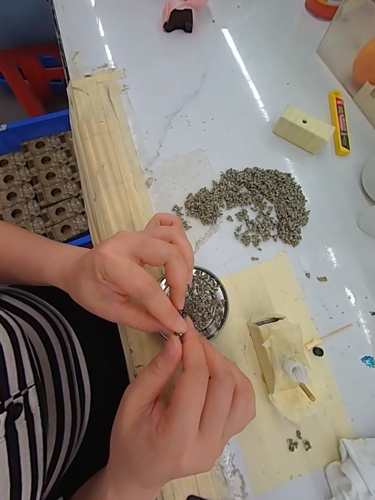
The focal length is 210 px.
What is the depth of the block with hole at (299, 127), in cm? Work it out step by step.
Endpoints: (279, 117), (327, 143)
Actual span ≈ 7.0 cm
Span in the image = √((327 − 279)² + (143 − 117)²) = 55 px
Depth = focal length × actual span ÷ span in the image = 210 × 7.0 ÷ 55 = 26.7 cm
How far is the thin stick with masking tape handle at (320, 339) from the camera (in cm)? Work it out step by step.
Endpoints: (305, 347), (352, 324)
Actual span ≈ 5.5 cm
Span in the image = √((352 − 305)² + (347 − 324)²) = 52 px
Depth = focal length × actual span ÷ span in the image = 210 × 5.5 ÷ 52 = 22.2 cm
